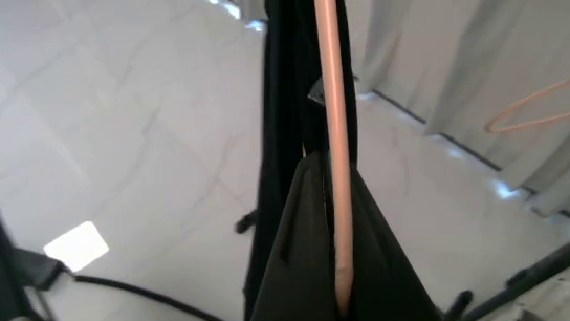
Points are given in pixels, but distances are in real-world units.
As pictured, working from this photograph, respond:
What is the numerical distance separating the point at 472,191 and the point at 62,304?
1.535m

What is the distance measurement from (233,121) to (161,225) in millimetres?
579

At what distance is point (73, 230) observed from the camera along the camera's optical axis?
121.9cm

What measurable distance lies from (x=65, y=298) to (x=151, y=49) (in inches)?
52.03

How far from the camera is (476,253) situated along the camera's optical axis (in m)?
1.207

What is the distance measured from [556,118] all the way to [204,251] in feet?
3.914

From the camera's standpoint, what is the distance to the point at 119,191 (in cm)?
132.6

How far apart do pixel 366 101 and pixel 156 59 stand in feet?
3.697

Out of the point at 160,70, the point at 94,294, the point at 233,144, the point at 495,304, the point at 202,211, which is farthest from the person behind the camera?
the point at 160,70

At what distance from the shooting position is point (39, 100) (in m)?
1.607

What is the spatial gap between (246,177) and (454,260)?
0.844m

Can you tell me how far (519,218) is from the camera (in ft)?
4.213

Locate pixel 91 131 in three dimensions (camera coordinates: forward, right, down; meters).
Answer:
(1.505, -0.841, -0.125)

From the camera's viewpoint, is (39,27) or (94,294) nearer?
(94,294)

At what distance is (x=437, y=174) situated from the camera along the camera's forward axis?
1.417 m

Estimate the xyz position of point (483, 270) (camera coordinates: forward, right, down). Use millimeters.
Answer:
(1168, 708, 390)

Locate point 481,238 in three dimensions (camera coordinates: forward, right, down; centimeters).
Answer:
(124.2, 74.1, 29.4)

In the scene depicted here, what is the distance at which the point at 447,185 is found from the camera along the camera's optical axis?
138.4 cm

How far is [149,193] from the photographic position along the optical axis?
132.7 centimetres

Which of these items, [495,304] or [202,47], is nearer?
[495,304]

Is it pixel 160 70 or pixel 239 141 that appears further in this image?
pixel 160 70

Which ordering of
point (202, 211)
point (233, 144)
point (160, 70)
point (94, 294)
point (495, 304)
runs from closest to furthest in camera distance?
point (495, 304) < point (94, 294) < point (202, 211) < point (233, 144) < point (160, 70)

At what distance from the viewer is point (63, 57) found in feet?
5.957
